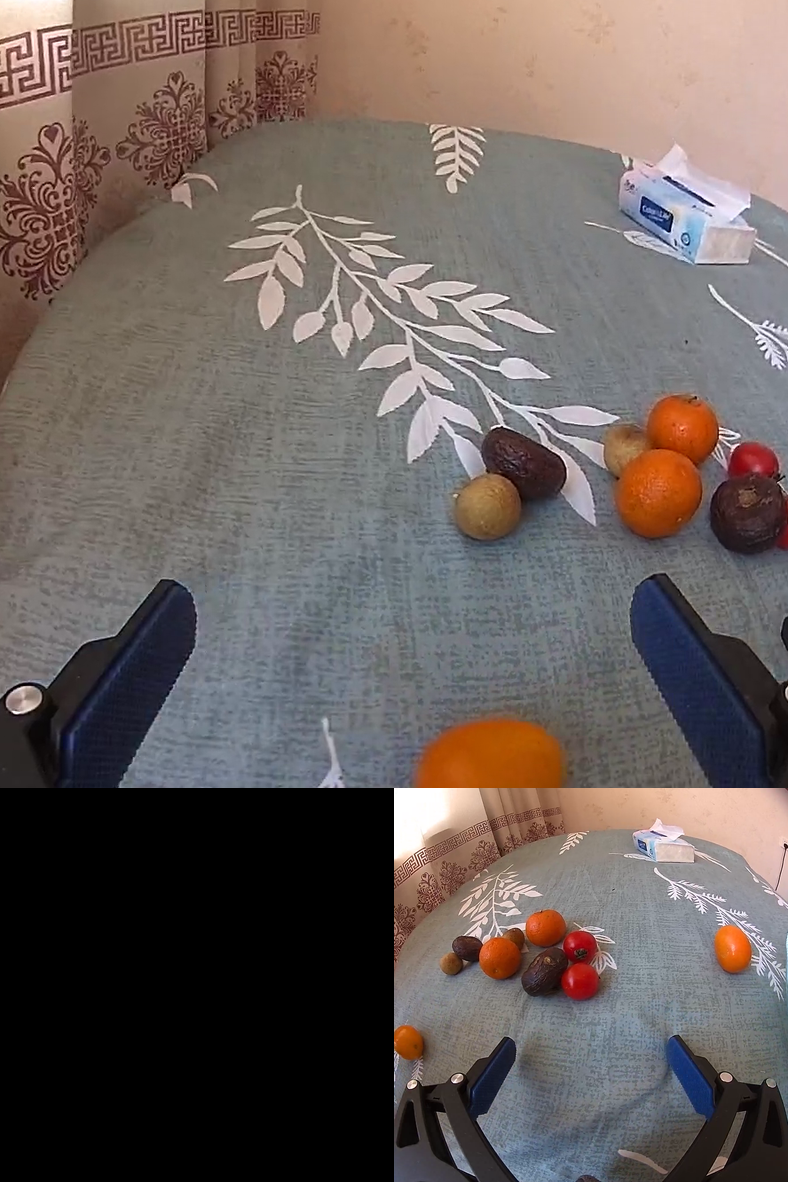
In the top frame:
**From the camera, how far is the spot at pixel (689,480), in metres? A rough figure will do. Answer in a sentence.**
The estimated depth of the spot at pixel (689,480) from the camera is 0.21 m.

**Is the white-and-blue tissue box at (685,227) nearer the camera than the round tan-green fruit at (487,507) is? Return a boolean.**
False

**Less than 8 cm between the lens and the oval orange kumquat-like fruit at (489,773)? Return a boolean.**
False

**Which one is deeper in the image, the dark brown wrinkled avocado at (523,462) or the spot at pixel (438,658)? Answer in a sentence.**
Of the spot at pixel (438,658) and the dark brown wrinkled avocado at (523,462), the more remote from the camera is the dark brown wrinkled avocado at (523,462).

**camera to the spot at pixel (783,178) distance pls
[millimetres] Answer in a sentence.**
The z-distance from the camera to the spot at pixel (783,178) is 1131 mm.

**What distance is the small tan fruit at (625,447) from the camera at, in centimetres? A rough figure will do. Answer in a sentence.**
The estimated depth of the small tan fruit at (625,447) from the camera is 24 cm.

